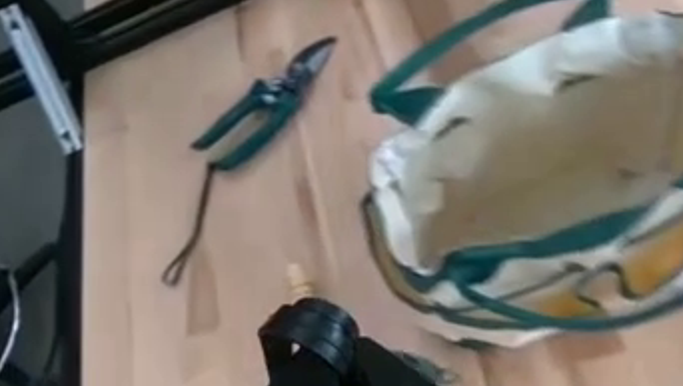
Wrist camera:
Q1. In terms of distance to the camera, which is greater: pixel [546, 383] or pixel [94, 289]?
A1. pixel [94, 289]

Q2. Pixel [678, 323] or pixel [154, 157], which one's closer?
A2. pixel [678, 323]

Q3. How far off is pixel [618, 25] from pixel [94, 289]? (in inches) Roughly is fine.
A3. 18

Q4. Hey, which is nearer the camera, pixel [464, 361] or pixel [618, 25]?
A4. pixel [618, 25]

